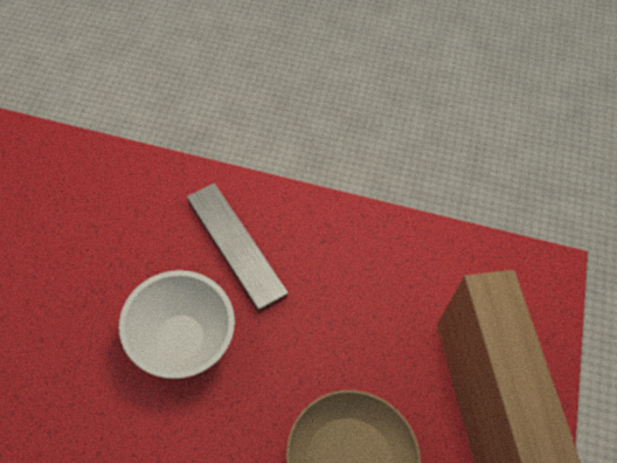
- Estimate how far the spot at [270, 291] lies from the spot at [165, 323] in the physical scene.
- Approx. 9.8 cm
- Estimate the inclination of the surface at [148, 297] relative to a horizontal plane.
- Approx. 59°
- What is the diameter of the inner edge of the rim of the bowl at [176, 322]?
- Approx. 8.7 cm
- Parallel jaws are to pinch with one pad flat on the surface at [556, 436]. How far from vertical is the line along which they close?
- Approx. 0°
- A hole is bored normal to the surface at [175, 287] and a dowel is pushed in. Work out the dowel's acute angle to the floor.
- Approx. 32°
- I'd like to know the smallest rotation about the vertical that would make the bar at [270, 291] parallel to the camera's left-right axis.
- Approx. 57°
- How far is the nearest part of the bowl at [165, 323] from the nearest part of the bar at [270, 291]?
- Approx. 3.1 cm
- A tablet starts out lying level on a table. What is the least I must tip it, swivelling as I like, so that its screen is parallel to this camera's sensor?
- Approx. 30°
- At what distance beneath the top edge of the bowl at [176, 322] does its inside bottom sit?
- Approx. 3.3 cm
